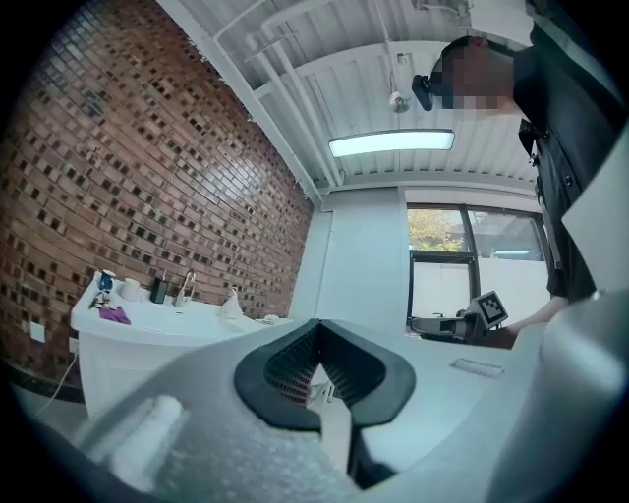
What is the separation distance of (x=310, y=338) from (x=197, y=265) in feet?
3.596

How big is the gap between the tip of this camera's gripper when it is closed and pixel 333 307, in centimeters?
166.1

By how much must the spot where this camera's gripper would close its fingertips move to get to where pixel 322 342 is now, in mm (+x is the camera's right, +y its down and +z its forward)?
(-3, 16, -14)

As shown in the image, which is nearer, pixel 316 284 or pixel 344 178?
pixel 316 284

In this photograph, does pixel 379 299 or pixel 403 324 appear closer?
pixel 403 324

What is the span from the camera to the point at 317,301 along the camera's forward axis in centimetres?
171.2

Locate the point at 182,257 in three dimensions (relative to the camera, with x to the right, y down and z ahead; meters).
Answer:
(-0.844, 0.075, 0.745)

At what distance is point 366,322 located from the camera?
141.9cm

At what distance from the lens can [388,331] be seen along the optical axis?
1.292 meters

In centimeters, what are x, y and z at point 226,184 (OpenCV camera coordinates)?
(-69.9, -48.0, 100.1)

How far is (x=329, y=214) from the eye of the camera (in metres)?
2.177

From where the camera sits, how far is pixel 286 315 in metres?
1.780

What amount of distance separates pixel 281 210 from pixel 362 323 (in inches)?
59.85

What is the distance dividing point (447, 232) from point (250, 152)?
2561 millimetres

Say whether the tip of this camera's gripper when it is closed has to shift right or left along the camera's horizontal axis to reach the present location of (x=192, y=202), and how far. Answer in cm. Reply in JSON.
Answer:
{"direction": "left", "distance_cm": 82.0}

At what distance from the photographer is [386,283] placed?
149.5 centimetres

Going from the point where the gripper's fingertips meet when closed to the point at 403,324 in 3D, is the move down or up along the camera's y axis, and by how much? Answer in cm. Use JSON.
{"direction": "down", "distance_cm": 72.5}

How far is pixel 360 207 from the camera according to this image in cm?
201.3

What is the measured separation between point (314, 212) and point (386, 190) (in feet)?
3.704

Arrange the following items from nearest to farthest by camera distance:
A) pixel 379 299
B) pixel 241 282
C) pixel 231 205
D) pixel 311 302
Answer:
pixel 231 205 → pixel 241 282 → pixel 379 299 → pixel 311 302

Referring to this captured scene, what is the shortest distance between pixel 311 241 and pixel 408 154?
5.852 feet

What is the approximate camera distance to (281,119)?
57.71 inches

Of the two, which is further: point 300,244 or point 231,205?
point 300,244

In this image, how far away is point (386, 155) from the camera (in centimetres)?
168.6

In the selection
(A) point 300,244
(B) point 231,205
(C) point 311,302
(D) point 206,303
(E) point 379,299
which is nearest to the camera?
(D) point 206,303

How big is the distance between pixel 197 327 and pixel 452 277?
8.072ft

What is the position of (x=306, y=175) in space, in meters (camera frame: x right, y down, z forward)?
(-0.135, -0.916, 1.811)
